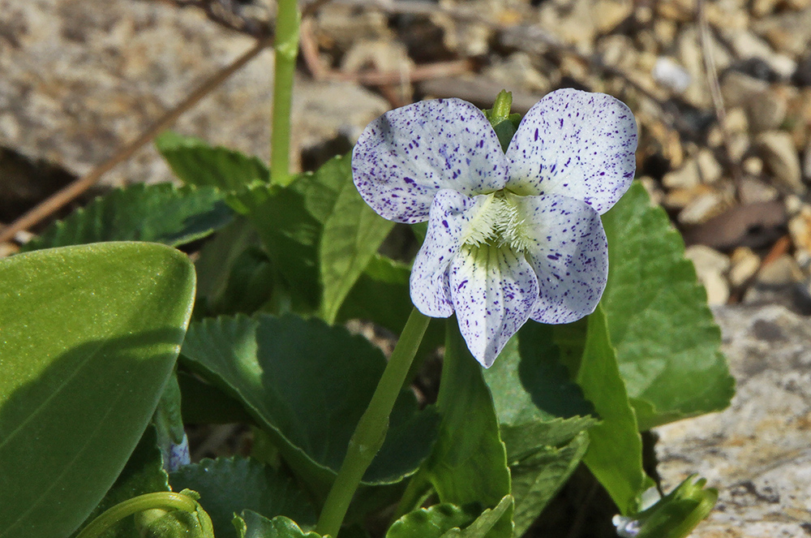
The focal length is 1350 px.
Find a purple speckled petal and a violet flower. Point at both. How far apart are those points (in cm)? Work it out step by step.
Purple speckled petal: at (426, 157), depth ≈ 11.7 cm
Violet flower: at (503, 206), depth ≈ 12.2 cm
Gap across the image ≈ 0.8 cm
Depth gap = 12.2 - 11.7 = 0.5 cm
Straight-line distance = √(gap across the image² + depth gap²) = √(0.8² + 0.5²) = 0.9 cm
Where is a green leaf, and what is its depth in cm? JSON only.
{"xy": [309, 392], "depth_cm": 15.8}
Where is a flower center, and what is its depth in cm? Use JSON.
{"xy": [496, 223], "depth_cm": 12.1}
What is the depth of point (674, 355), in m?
0.173
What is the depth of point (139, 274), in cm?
13.0
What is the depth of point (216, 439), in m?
0.206
